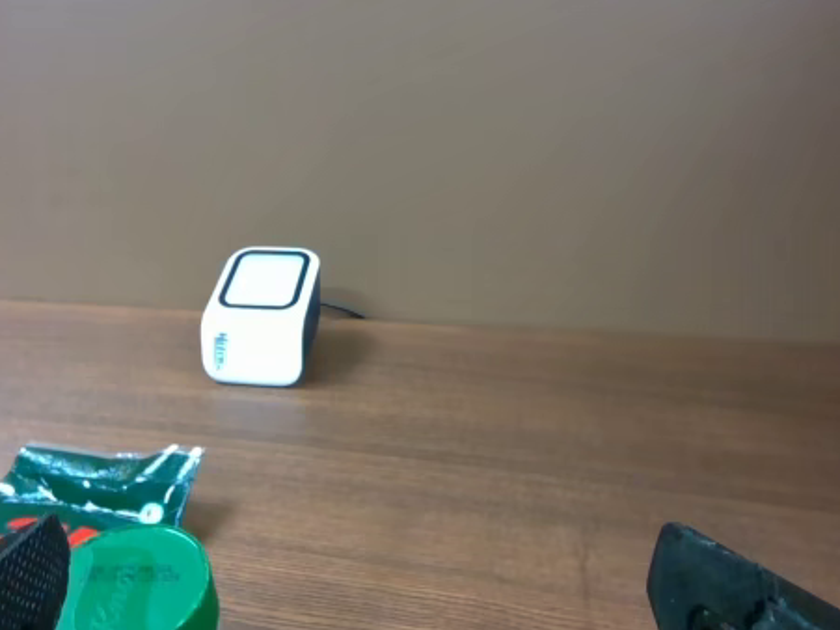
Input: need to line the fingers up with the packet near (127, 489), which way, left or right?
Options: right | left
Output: left
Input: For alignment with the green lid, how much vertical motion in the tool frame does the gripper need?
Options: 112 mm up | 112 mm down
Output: 112 mm down
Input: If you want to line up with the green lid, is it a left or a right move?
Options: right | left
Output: left
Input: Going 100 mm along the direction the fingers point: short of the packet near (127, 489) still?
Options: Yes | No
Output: Yes
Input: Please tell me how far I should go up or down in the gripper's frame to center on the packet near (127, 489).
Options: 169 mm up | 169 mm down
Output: 169 mm down
